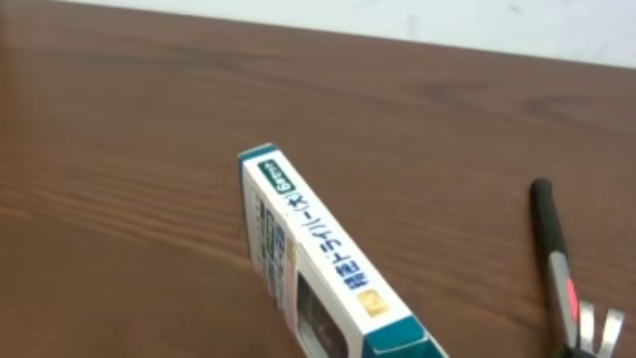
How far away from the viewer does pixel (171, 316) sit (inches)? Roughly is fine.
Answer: 12 inches
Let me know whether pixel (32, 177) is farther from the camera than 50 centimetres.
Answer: no
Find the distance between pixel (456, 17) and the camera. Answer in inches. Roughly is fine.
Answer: 23 inches
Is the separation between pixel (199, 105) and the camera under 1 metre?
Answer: yes
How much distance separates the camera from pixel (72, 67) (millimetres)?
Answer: 536 millimetres
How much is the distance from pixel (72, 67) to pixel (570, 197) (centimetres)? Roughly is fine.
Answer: 43 centimetres
